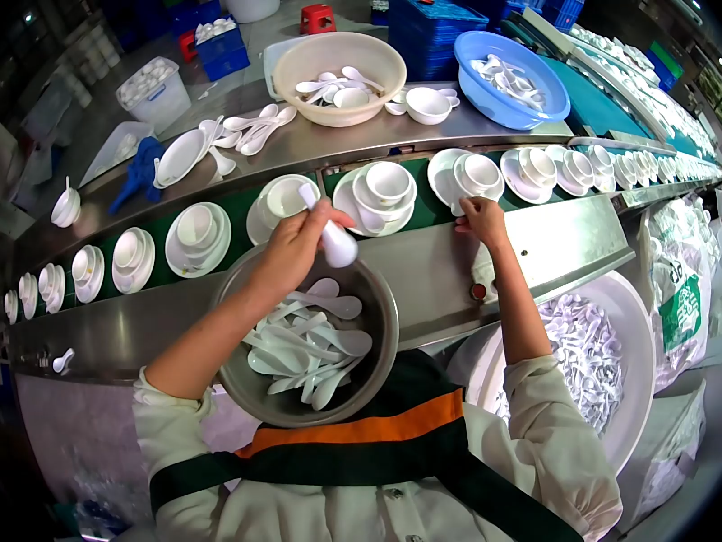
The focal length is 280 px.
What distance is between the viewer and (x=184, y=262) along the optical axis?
0.459 meters

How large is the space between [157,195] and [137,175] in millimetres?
94

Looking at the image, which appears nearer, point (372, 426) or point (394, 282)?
point (372, 426)

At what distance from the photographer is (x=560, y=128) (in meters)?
0.570

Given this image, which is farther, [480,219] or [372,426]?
[480,219]

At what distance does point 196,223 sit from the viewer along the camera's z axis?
47.3cm

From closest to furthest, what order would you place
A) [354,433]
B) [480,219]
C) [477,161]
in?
[354,433], [480,219], [477,161]

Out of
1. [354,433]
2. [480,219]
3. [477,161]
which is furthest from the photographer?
[477,161]

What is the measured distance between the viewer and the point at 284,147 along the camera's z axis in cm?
55.1

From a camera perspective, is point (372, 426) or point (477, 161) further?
point (477, 161)

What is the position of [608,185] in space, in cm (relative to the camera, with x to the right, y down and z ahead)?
(75.1, -24.3, 55.9)

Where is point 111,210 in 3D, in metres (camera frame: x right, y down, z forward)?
(-0.647, -0.146, 0.488)

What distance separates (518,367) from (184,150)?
2.482ft

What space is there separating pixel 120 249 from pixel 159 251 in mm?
99

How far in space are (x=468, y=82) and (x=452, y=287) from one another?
19.60 inches

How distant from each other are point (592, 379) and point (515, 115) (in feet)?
3.095

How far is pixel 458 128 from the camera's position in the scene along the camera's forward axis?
563mm

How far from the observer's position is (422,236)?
49.0cm

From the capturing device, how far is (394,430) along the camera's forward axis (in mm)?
247

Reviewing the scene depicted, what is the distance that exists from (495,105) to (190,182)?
0.715 meters

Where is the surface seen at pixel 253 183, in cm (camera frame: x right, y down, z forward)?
(-23.0, -18.6, 54.2)

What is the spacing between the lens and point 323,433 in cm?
25.1

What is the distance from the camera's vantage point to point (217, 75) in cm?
172.1
